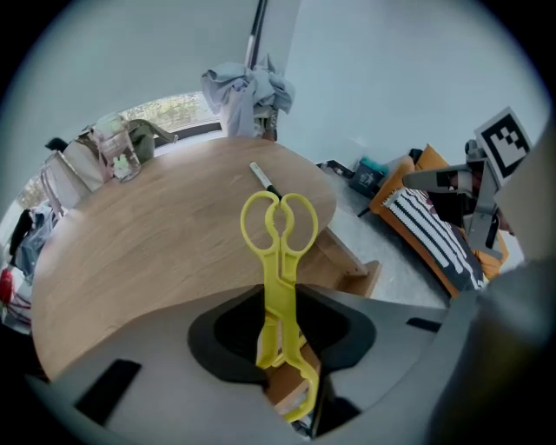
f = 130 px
- I'm wondering how far the point at (x=385, y=260) is from the black marker near (x=263, y=178). Round it. Write numbers in words. If it isn't there, say 'missing'.
- ninety-eight centimetres
